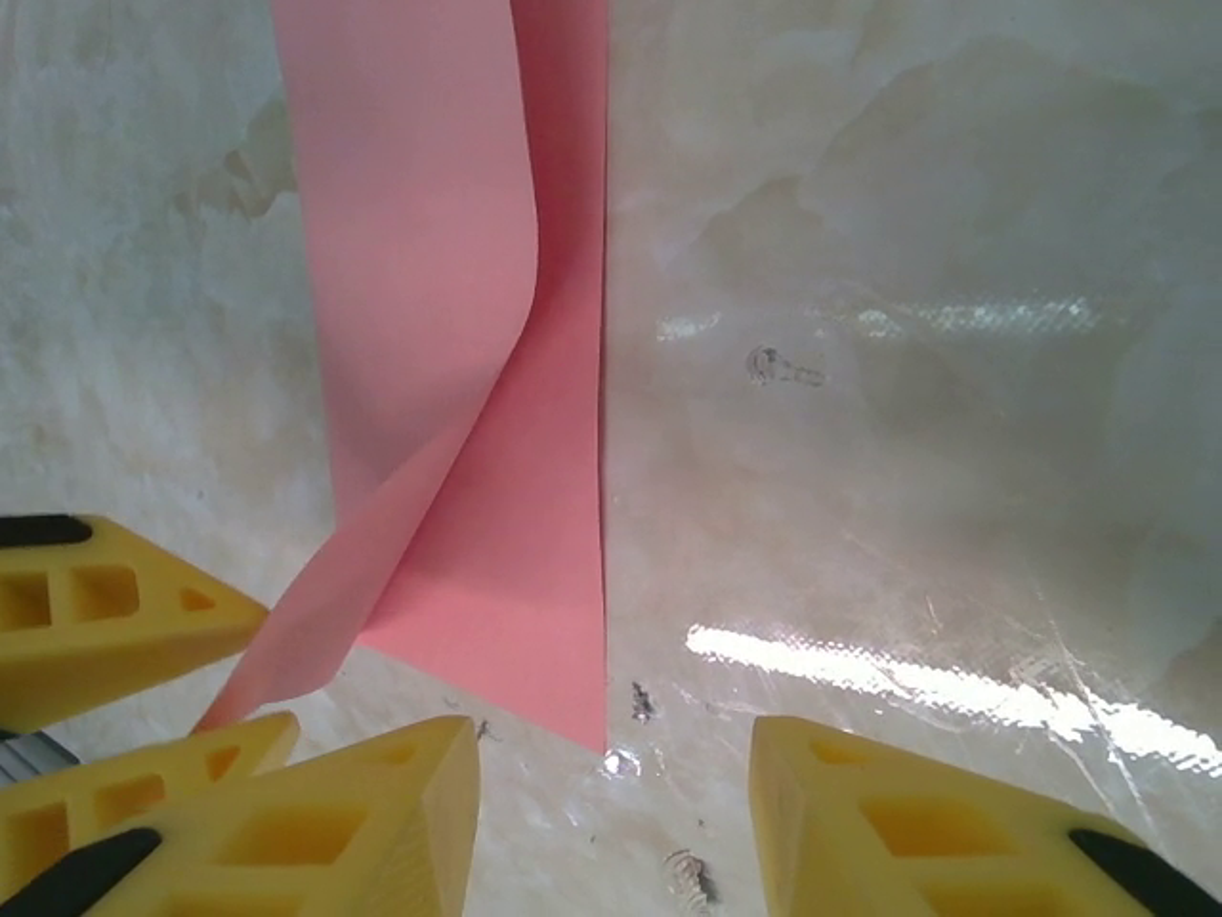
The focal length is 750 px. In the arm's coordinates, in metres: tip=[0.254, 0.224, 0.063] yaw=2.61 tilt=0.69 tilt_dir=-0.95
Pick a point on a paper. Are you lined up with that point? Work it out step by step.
Paper: pixel (480, 287)
Spot straight below the gripper: (795, 615)
Offset right in the image ~ -0.076 m
Offset up in the image ~ 0.060 m
Image right, in the arm's axes = (cos(yaw), sin(yaw)) = (cos(2.61), sin(2.61)) = (-0.862, 0.507)
Image up, in the arm's axes = (-sin(yaw), cos(yaw)) = (-0.507, -0.862)
Move = offset right * image right + offset up * image up = -0.076 * (-0.862, 0.507) + 0.060 * (-0.507, -0.862) = (0.035, -0.090) m
Goal = tip + move = (0.254, 0.224) + (0.035, -0.090) = (0.289, 0.134) m
Length of the move = sqrt(0.035**2 + (-0.090)**2) = 0.097 m
Lined up (within 0.02 m)? 0.097 >= 0.02, so no
